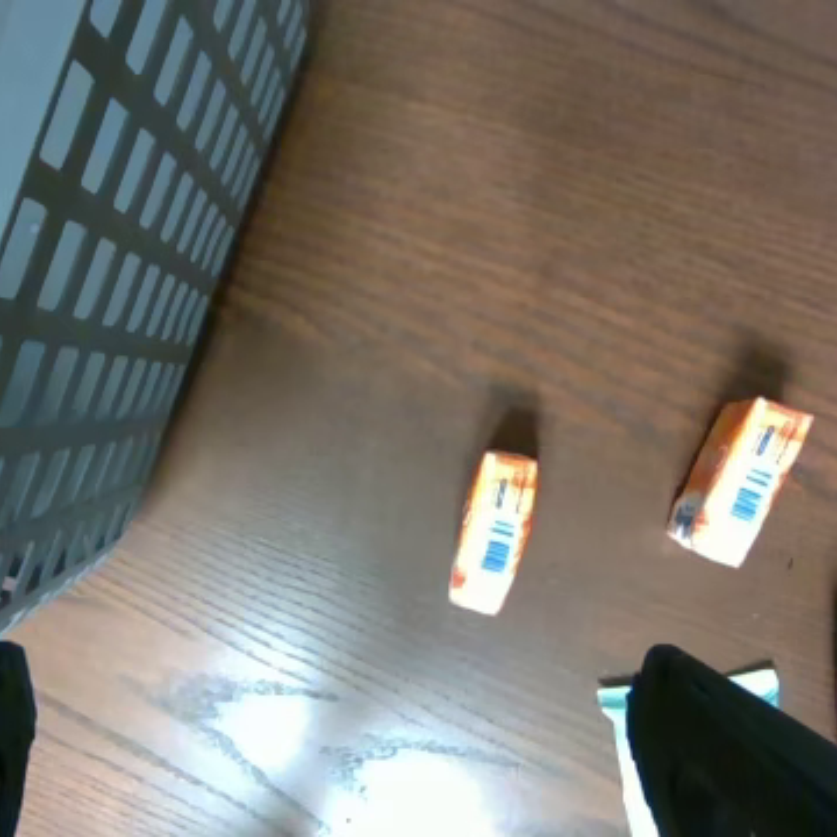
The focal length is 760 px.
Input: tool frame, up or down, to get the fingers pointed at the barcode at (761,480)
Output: Move down.
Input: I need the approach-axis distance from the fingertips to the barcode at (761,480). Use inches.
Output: Around 8.5 inches to go.
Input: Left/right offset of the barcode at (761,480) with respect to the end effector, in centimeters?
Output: Estimate: 19.4 centimeters right.
